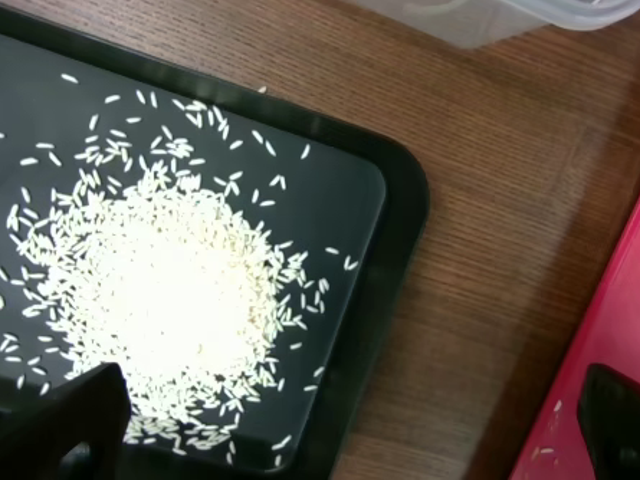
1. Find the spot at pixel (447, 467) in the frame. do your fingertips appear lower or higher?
Higher.
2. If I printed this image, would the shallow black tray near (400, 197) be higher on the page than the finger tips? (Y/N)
Y.
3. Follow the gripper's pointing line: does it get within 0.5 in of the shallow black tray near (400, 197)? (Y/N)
N.
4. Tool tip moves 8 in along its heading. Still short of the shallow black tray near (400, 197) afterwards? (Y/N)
N.
